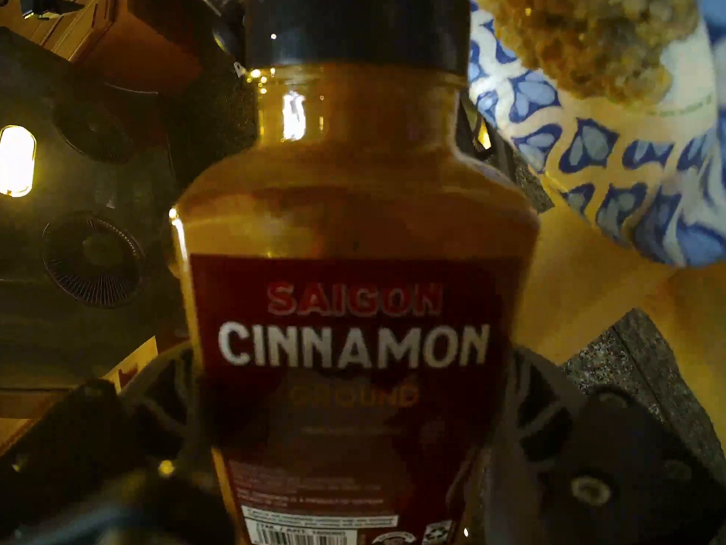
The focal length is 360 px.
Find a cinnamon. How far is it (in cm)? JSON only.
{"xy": [350, 277], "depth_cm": 6.8}
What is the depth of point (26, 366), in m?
0.435
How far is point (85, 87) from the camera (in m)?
0.869
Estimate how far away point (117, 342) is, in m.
0.582
